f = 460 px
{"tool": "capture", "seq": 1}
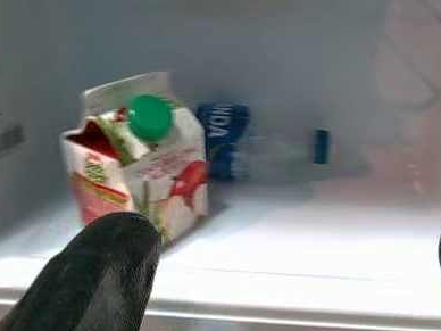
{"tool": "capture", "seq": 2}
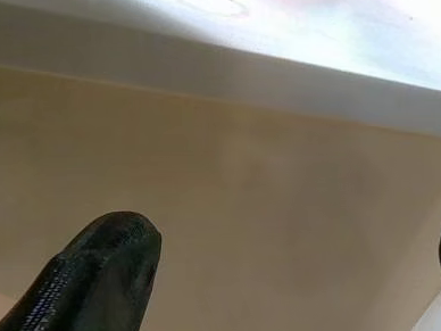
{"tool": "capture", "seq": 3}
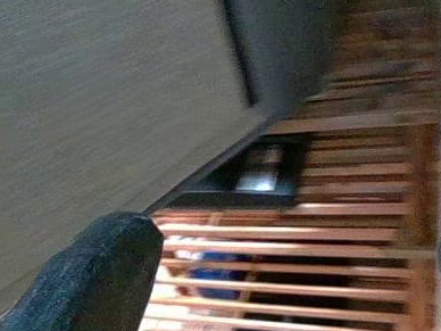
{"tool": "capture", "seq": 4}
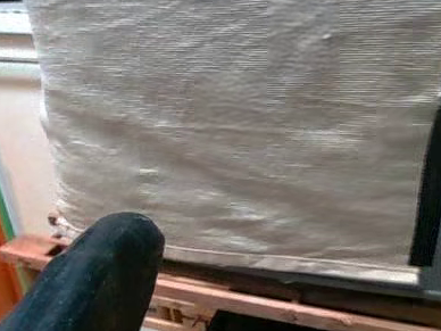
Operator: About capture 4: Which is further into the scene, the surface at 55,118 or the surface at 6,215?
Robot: surface at 6,215
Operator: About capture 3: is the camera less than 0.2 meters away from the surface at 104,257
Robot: Yes.
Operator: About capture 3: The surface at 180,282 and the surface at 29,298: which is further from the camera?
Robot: surface at 180,282
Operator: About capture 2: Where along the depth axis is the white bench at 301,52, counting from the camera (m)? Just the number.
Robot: 0.292
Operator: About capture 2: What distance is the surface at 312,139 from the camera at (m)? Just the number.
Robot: 0.330
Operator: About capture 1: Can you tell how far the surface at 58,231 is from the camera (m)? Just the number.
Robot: 0.340
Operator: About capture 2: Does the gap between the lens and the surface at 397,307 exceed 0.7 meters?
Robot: No.
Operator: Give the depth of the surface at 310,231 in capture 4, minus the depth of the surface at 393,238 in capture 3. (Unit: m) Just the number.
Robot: -0.221
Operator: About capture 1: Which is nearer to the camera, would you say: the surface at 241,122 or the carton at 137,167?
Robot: carton at 137,167
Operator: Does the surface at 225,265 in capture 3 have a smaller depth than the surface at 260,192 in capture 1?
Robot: No.
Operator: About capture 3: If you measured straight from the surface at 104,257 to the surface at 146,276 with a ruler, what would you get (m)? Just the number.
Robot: 0.022
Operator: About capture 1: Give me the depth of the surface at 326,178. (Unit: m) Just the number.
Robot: 0.411
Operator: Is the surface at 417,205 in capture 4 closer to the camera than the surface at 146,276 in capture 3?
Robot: No.
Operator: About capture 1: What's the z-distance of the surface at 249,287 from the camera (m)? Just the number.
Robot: 0.287
